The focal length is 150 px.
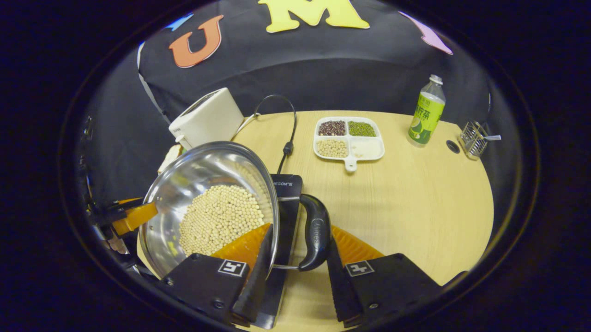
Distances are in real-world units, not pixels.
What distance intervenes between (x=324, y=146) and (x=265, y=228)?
0.791 ft

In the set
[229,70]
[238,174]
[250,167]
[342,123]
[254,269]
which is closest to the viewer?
[254,269]

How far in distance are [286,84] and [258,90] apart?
11.5 cm

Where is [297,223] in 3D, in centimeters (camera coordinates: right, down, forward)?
(0.1, 8.5, 19.4)

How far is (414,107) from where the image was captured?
42.1 cm

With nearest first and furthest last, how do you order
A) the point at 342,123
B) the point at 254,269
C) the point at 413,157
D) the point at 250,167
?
the point at 254,269 → the point at 250,167 → the point at 413,157 → the point at 342,123

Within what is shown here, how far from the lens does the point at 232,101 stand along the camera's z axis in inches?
15.97

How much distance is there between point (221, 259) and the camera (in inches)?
2.56

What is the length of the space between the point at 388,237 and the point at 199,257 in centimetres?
24.6

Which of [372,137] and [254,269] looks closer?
[254,269]

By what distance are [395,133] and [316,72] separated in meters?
0.350

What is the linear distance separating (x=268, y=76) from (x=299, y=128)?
29.0cm

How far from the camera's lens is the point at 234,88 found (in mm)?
484

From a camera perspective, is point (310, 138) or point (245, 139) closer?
point (310, 138)

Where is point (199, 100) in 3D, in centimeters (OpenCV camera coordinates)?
(-32.1, -25.8, 35.9)

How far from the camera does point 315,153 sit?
12.72 inches

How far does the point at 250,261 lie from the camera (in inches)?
2.95

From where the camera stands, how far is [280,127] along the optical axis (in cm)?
41.9

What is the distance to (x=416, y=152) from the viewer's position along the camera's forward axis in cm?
27.2

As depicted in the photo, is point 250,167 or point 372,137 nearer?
point 250,167

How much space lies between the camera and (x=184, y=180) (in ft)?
0.701

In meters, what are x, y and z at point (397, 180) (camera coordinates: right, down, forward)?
(0.195, 0.024, 0.240)

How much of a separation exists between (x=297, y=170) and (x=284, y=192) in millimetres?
89
